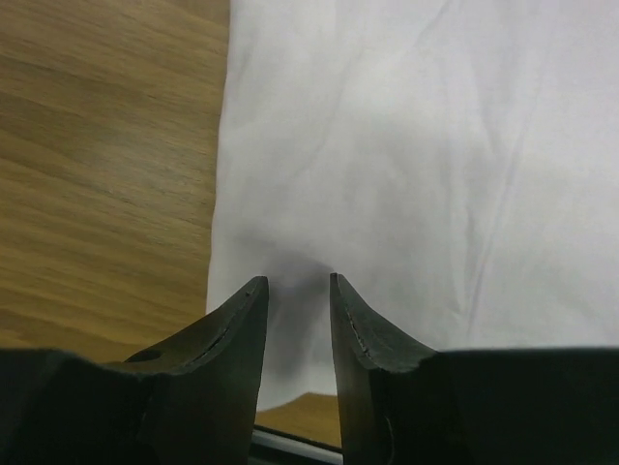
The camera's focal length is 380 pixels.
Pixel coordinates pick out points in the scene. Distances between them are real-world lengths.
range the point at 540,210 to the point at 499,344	2.5 inches
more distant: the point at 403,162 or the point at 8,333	The point at 8,333
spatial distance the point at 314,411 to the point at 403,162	5.0 inches
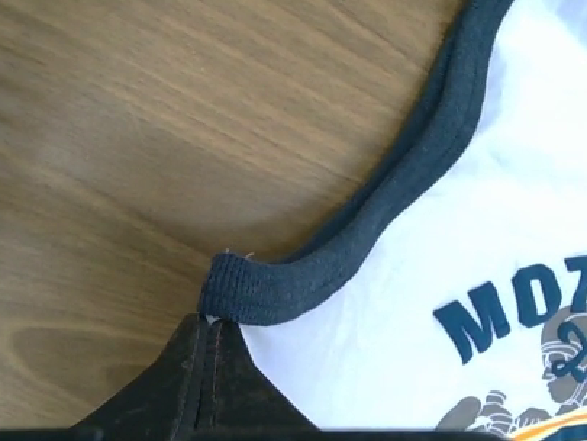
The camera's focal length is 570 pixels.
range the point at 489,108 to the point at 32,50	6.6 inches
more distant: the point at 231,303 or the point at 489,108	The point at 489,108
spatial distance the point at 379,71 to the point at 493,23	1.9 inches
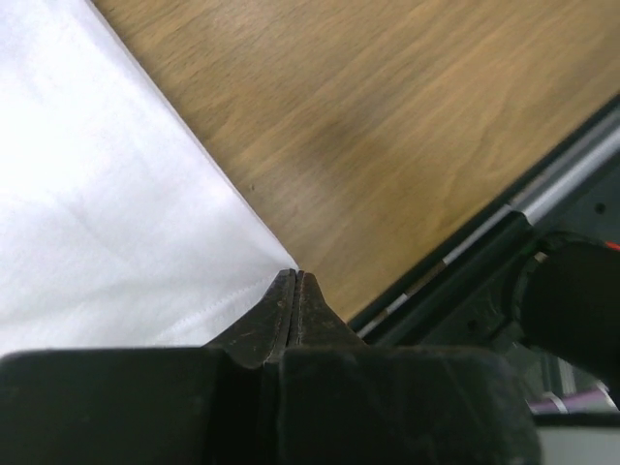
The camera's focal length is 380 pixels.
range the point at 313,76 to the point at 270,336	4.6 inches
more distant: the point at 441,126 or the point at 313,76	The point at 441,126
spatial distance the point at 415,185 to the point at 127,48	5.2 inches
